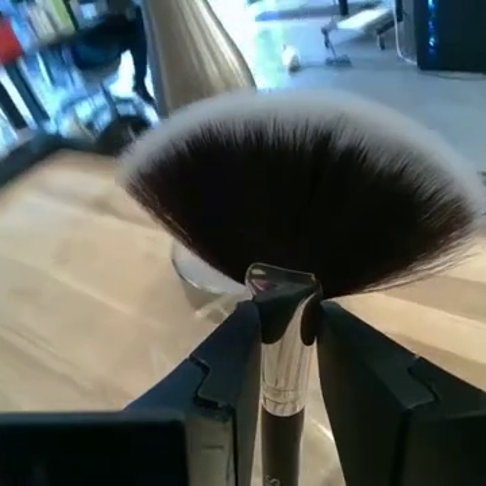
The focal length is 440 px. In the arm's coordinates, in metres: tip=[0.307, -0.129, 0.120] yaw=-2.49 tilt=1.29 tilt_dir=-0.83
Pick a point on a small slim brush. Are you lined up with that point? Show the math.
Small slim brush: at (312, 193)
Spot straight below the gripper: (294, 318)
Error right in the image ≈ 0.012 m
Error up in the image ≈ 0.009 m
Image right, in the arm's axes = (cos(yaw), sin(yaw)) = (cos(-2.49), sin(-2.49)) = (-0.795, -0.606)
Image up, in the arm's axes = (-sin(yaw), cos(yaw)) = (0.606, -0.795)
Move = error right × image right + error up × image up = 0.012 × (-0.795, -0.606) + 0.009 × (0.606, -0.795) = (-0.004, -0.014) m
New position = tip + move = (0.307, -0.129) + (-0.004, -0.014) = (0.303, -0.143) m
Distance to move = √((-0.004)² + (-0.014)²) = 0.015 m
Lined up (within 0.02 m)? 0.015 < 0.02, so yes
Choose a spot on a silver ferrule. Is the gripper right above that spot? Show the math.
Silver ferrule: at (285, 289)
Spot straight below the gripper: (294, 318)
Error right in the image ≈ 0.000 m
Error up in the image ≈ 0.001 m
Image right, in the arm's axes = (cos(yaw), sin(yaw)) = (cos(-2.49), sin(-2.49)) = (-0.795, -0.606)
Image up, in the arm's axes = (-sin(yaw), cos(yaw)) = (0.606, -0.795)
Move = error right × image right + error up × image up = 0.000 × (-0.795, -0.606) + 0.001 × (0.606, -0.795) = (0.001, -0.001) m
New position = tip + move = (0.307, -0.129) + (0.001, -0.001) = (0.308, -0.130) m
Distance to move = √(0.001² + (-0.001)²) = 0.001 m
Lined up (within 0.02 m)? 0.001 < 0.02, so yes
